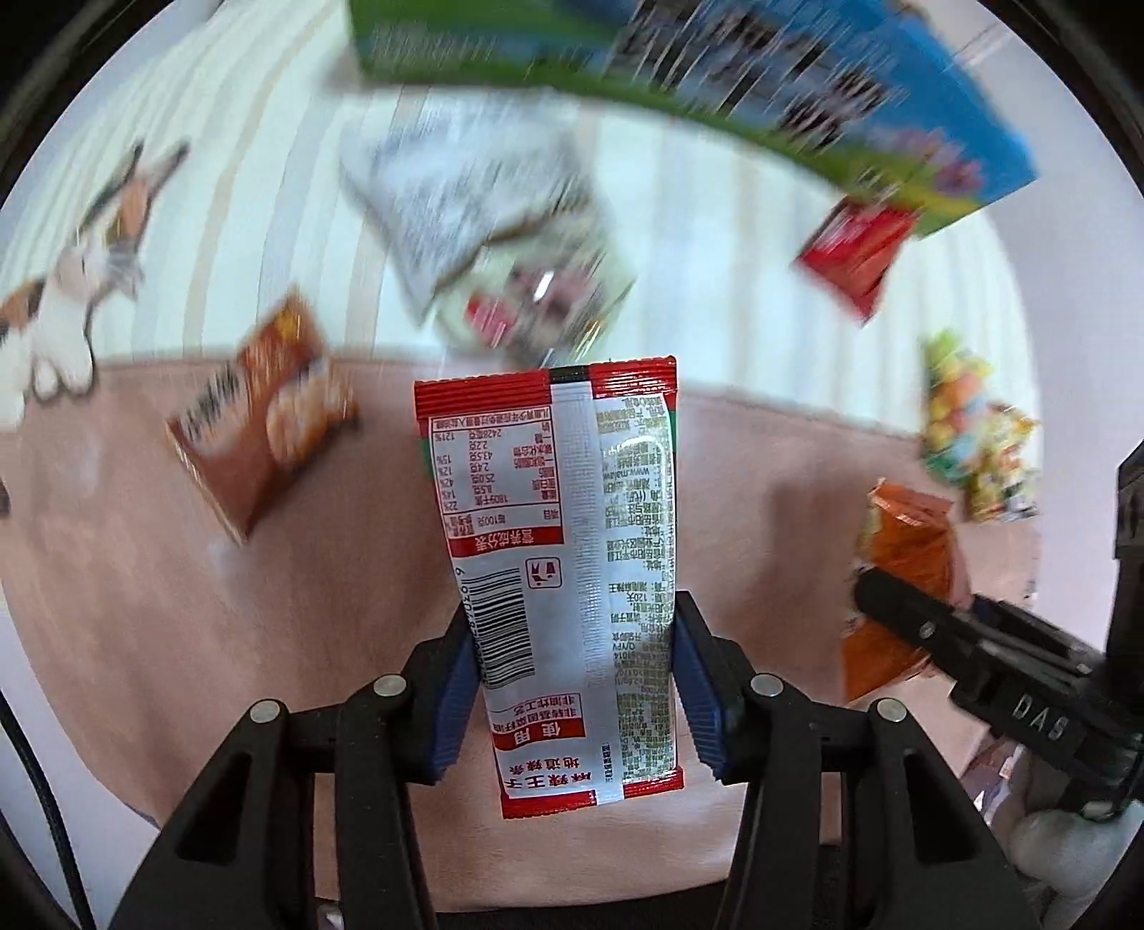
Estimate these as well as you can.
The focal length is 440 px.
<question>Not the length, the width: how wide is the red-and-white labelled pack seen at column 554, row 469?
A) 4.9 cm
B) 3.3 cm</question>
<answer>A</answer>
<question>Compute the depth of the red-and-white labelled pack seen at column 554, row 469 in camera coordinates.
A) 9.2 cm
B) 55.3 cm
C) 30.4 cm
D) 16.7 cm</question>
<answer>A</answer>
